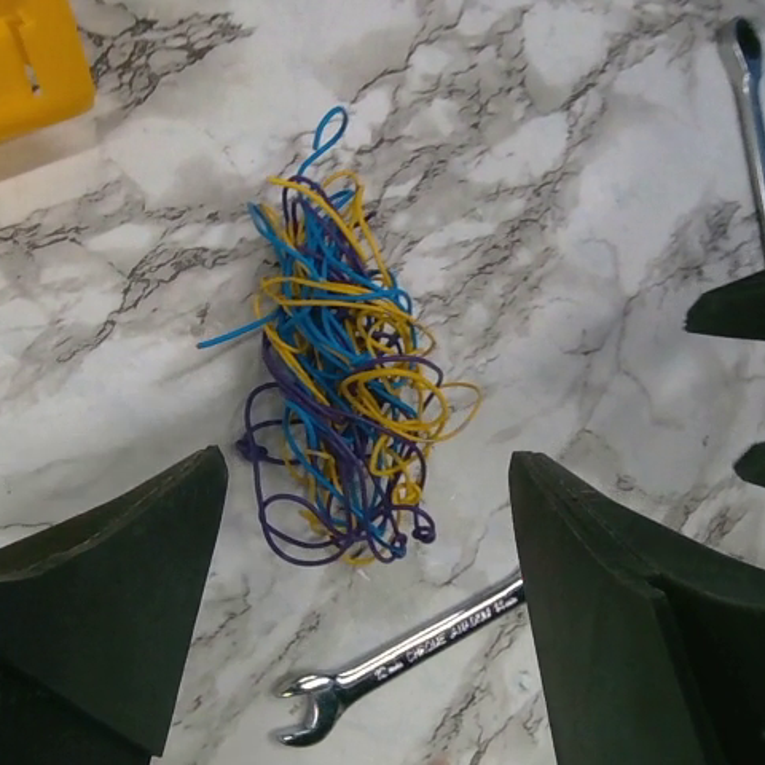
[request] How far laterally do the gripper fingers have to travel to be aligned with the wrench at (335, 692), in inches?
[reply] From here, 0.6 inches left.
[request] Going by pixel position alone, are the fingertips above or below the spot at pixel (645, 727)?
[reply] In the picture, the fingertips are above the spot at pixel (645, 727).
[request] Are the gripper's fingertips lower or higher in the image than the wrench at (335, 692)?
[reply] The gripper's fingertips are higher in the image.
